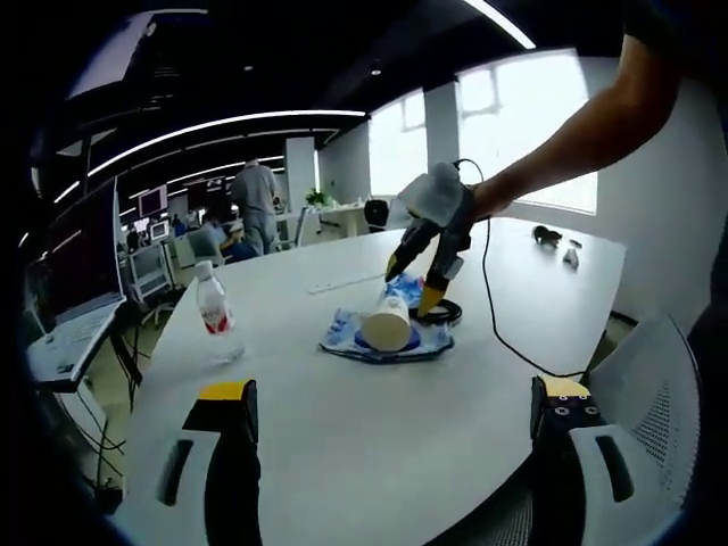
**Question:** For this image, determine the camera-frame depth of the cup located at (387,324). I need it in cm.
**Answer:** 34.4 cm.

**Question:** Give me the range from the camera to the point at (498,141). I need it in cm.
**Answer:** 224.6 cm.

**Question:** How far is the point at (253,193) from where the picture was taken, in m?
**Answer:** 2.272 m.

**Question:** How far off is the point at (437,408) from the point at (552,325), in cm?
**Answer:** 30.5 cm.

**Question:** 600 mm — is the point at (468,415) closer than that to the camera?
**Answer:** Yes.

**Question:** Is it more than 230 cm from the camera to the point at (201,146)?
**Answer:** Yes.

